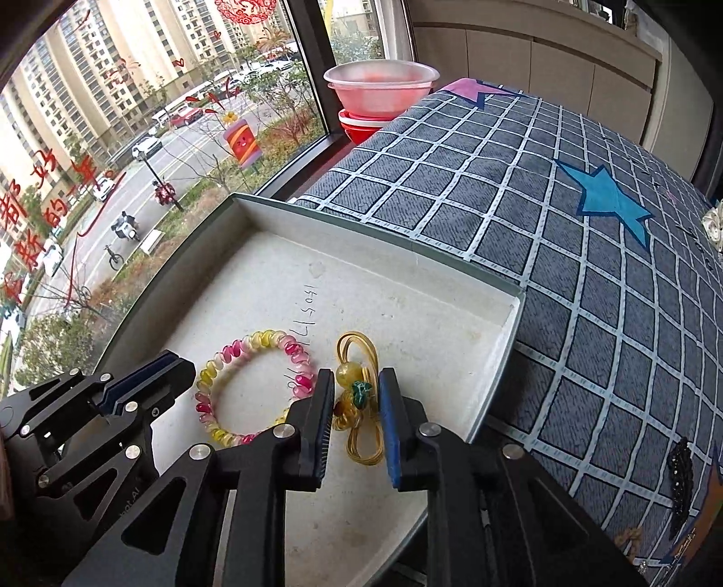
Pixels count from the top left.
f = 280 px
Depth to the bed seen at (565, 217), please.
16.4 cm.

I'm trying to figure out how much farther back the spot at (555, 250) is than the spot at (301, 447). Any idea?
8.0 cm.

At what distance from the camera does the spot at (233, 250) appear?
20.1 cm.

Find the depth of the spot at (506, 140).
22.6 cm.

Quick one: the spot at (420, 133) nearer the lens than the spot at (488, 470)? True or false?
False.

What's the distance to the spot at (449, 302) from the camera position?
14.5 cm.

